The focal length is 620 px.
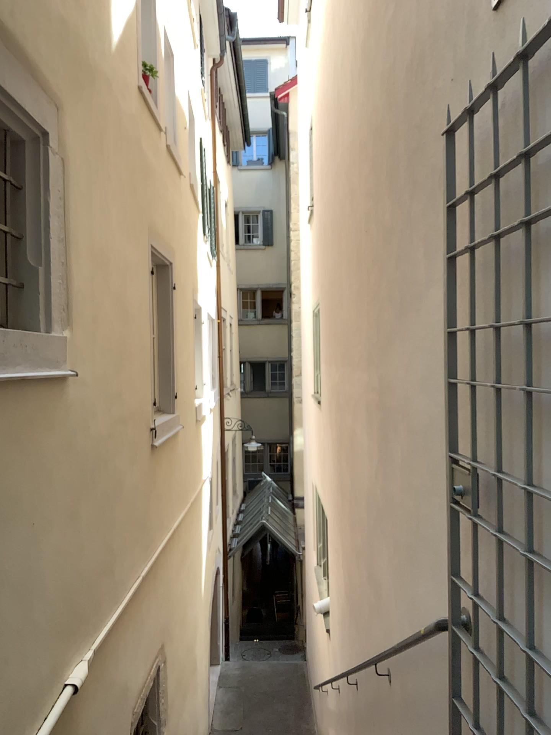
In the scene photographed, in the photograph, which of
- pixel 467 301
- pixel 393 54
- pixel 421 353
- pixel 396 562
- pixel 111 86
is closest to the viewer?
pixel 467 301

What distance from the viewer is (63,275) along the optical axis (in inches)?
120

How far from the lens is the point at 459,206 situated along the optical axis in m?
1.82

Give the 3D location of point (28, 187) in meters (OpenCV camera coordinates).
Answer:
(-1.13, -0.82, 2.84)

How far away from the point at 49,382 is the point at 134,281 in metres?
1.94

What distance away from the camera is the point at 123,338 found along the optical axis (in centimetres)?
422

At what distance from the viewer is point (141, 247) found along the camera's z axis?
4.75 m

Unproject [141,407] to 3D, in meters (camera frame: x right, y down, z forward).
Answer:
(-1.04, 0.32, 4.75)

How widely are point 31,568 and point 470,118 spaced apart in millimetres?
2324

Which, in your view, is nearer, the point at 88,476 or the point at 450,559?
the point at 450,559

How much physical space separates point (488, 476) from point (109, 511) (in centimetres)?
269

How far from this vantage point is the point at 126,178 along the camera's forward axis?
4.30 metres

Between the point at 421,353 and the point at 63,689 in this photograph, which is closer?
the point at 421,353

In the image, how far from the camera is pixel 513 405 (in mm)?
1534

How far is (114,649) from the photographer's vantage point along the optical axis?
3.88 metres

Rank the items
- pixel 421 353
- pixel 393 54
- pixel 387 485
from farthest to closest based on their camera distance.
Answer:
pixel 387 485, pixel 393 54, pixel 421 353

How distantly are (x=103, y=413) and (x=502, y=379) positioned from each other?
8.74ft

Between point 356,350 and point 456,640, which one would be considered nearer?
point 456,640

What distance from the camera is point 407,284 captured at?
9.23ft

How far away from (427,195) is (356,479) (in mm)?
2216

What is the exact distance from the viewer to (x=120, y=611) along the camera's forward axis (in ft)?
13.3

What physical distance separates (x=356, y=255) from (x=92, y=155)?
5.96 ft

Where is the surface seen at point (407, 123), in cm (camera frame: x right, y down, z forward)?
(57, -105, 271)
